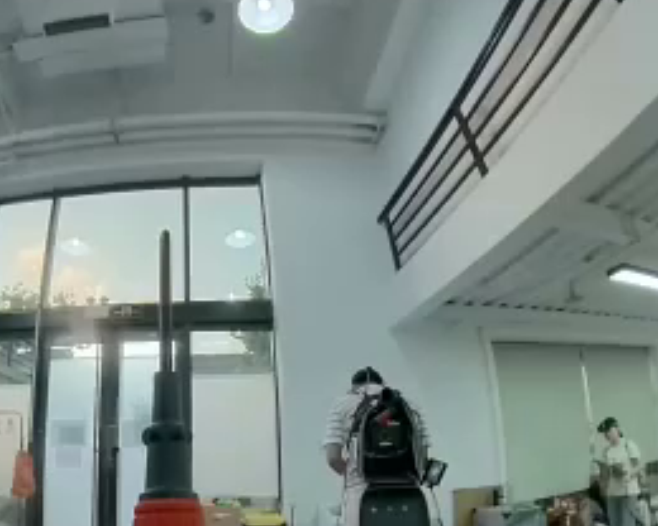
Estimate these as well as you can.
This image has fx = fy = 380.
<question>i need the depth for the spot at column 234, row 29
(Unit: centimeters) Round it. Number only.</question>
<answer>410</answer>
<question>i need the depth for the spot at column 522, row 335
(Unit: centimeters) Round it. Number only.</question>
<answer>443</answer>
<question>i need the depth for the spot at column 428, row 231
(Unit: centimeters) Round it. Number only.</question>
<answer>382</answer>
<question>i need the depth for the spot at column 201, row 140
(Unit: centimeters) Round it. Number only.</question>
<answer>447</answer>
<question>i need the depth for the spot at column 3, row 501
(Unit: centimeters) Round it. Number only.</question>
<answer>218</answer>
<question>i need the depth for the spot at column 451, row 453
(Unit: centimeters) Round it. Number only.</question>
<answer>360</answer>
